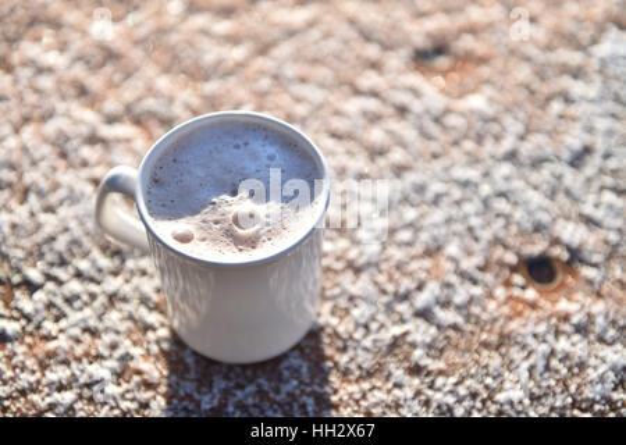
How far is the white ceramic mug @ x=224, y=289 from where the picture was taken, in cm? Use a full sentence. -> The white ceramic mug @ x=224, y=289 appears at a camera distance of 43.6 cm.
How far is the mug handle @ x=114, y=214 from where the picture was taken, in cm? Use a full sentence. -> The mug handle @ x=114, y=214 appears at a camera distance of 48.1 cm.
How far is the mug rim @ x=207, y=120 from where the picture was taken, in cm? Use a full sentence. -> The mug rim @ x=207, y=120 appears at a camera distance of 46.5 cm.
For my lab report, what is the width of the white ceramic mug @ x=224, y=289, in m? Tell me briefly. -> The white ceramic mug @ x=224, y=289 has a width of 0.092 m.
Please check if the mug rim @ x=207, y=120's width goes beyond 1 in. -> Yes.
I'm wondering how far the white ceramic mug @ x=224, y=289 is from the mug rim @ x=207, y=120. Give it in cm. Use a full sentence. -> A string stretched from the mug rim @ x=207, y=120 to the white ceramic mug @ x=224, y=289 would measure 7.9 cm.
